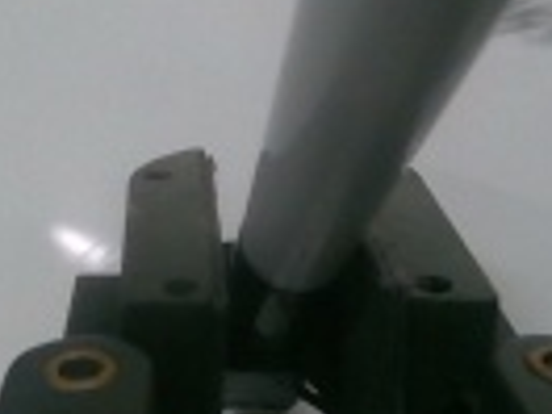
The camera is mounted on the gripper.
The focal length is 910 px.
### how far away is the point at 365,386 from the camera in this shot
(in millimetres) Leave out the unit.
86

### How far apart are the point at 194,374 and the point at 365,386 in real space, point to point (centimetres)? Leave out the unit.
1.7

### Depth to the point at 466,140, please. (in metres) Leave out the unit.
0.132

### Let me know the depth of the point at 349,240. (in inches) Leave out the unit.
3.3

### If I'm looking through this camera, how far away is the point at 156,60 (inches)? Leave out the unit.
5.9

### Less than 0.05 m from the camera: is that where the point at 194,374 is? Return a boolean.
false

